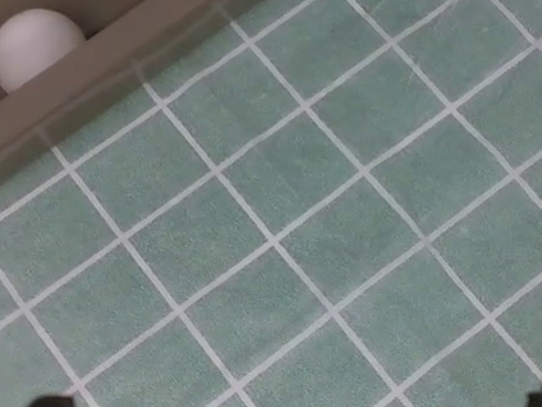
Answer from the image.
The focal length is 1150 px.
**Question:** How far away does the surface at <191, 248> sit from the point where this was shot?
1) 825 mm
2) 258 mm
3) 1473 mm
4) 461 mm
**Answer:** 4)

**Question:** What depth would a depth sensor at the camera report for the surface at <540, 18>?
1) 992 mm
2) 499 mm
**Answer:** 2)

**Question:** From the camera, how far is the surface at <166, 195>?
1) 233 mm
2) 470 mm
3) 164 mm
4) 331 mm
**Answer:** 2)

